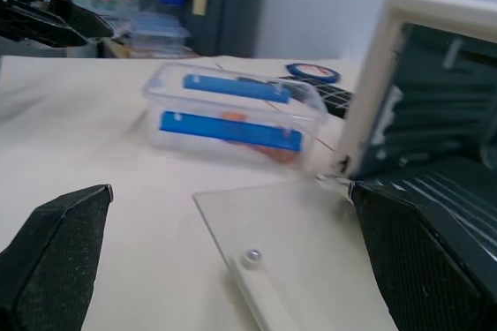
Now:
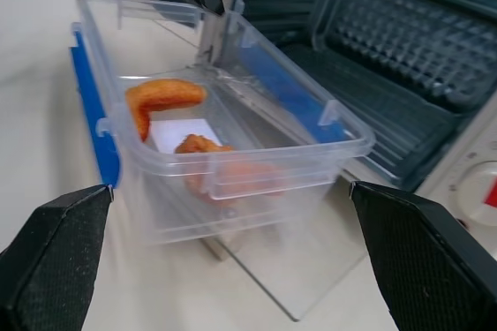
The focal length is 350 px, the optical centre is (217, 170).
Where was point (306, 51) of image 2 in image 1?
[471, 166]
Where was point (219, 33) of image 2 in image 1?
[358, 143]
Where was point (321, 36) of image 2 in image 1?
[495, 148]
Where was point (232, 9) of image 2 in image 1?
[378, 119]
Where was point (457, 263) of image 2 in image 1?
on the gripper
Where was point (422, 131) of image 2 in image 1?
out of view
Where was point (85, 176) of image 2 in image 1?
[179, 300]
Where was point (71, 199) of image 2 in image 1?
on the gripper
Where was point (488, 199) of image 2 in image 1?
out of view
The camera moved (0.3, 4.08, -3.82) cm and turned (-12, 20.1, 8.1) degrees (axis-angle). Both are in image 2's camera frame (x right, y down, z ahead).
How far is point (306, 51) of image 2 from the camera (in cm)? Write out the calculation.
In image 1: (471, 166)
Lens distortion: small
Without the rotation = (471, 166) rotated by (12, -20.1, -8.1) degrees = (314, 74)
Shift in y = 74 - 51 = 23 px
Pixels from centre = 74 - 170 = -96 px
Depth = (focal length * move down - pixels from centre * move ahead) / shift = (350 * 4.08 - (-96) * (-3.82)) / 23 = (1428 - 366.72) / 23 = 1061.28 / 23 = 46.1 cm
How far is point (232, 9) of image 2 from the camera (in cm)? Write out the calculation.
In image 1: (378, 119)
Lens distortion: small
Without the rotation = (378, 119) rotated by (12, -20.1, -8.1) degrees = (237, 35)
Shift in y = 35 - 9 = 26 px
Pixels from centre = 35 - 170 = -135 px
Depth = (focal length * move down - pixels from centre * move ahead) / shift = (350 * 4.08 - (-135) * (-3.82)) / 26 = (1428 - 515.7) / 26 = 912.3 / 26 = 35.1 cm
